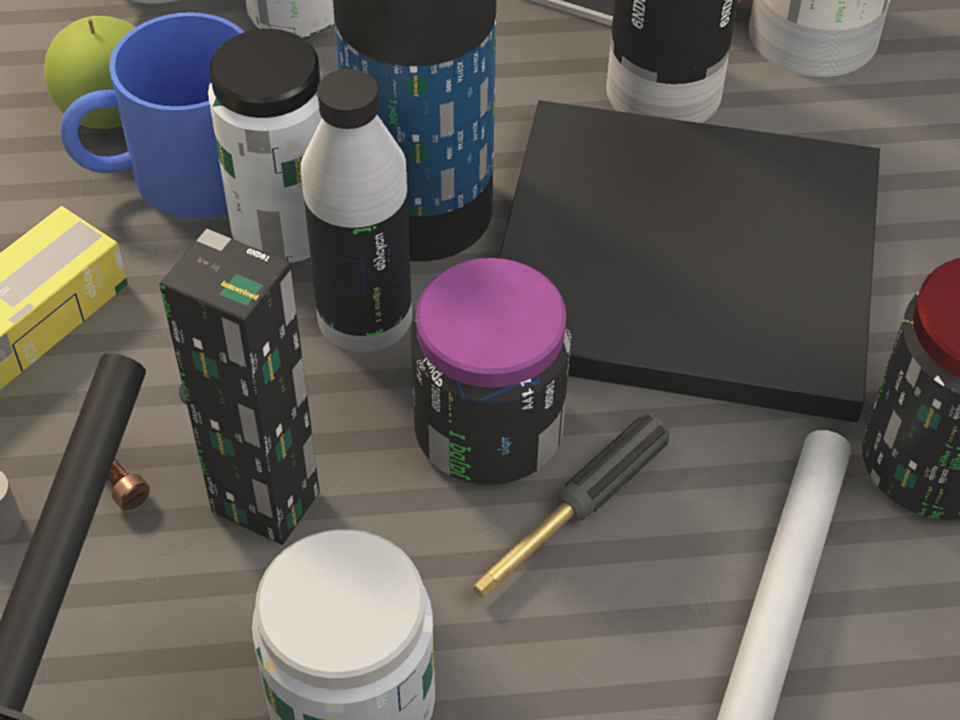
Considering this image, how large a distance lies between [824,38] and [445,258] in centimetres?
29.5

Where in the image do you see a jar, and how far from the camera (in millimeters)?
(344, 631), 704 millimeters

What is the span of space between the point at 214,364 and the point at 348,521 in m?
0.153

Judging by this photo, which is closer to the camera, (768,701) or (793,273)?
(768,701)

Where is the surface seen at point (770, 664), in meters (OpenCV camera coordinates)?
(0.140, 0.147, 0.780)

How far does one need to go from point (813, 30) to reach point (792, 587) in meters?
0.408

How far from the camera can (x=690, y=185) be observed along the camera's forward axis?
982 mm

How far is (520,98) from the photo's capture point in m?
1.058

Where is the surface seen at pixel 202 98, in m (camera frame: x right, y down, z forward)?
(-0.176, -0.166, 1.021)

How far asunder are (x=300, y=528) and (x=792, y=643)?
0.856ft

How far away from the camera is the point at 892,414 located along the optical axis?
2.707 feet

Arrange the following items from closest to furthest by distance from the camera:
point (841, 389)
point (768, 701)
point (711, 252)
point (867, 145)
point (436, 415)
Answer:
point (768, 701)
point (436, 415)
point (841, 389)
point (711, 252)
point (867, 145)

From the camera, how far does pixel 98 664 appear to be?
2.641 feet

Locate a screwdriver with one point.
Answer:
(587, 491)

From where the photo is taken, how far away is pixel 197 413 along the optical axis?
784mm

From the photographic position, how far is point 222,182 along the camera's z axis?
0.972m

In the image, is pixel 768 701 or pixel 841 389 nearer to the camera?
pixel 768 701

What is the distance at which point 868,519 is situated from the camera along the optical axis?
860 millimetres

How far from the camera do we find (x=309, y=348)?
3.047ft
